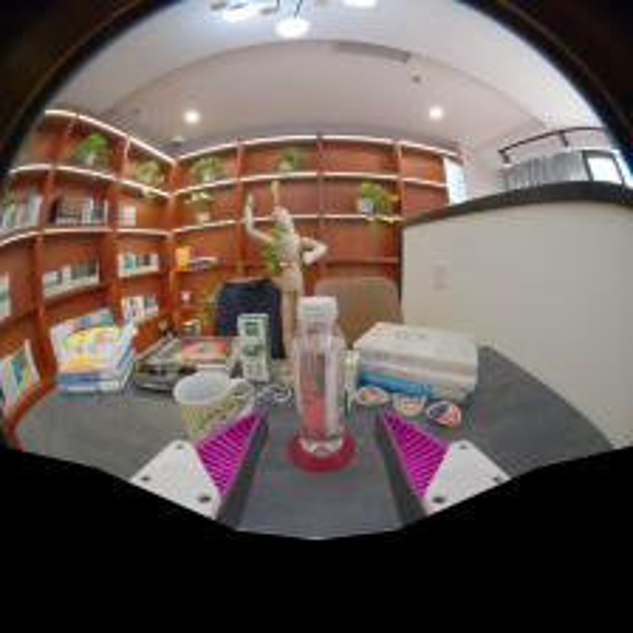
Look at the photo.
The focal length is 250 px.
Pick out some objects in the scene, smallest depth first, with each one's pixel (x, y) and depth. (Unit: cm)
- clear plastic bottle: [317, 340]; 23.7 cm
- red round coaster: [317, 464]; 26.1 cm
- patterned ceramic mug: [204, 399]; 30.3 cm
- book: [464, 382]; 34.3 cm
- wooden mannequin figure: [289, 244]; 40.6 cm
- book: [428, 348]; 41.3 cm
- book: [394, 385]; 41.8 cm
- green white box: [252, 329]; 45.1 cm
- brown chair: [363, 303]; 107.8 cm
- potted green plant: [210, 168]; 200.8 cm
- potted green plant: [286, 159]; 207.1 cm
- potted green plant: [377, 202]; 211.6 cm
- wooden bookshelf: [173, 233]; 220.3 cm
- potted green plant: [207, 298]; 245.5 cm

